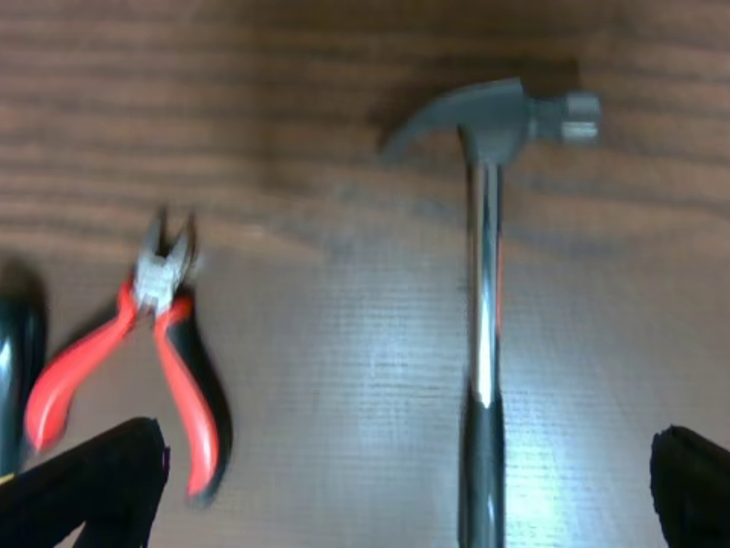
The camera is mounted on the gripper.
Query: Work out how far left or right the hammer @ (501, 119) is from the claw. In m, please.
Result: 0.027 m right
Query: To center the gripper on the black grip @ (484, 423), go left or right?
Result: right
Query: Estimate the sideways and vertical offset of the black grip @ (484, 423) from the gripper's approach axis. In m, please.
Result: 0.027 m right, then 0.052 m down
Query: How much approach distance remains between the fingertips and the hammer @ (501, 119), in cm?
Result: 7.9 cm
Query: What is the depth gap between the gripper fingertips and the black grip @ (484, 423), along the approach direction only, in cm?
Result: 6.3 cm
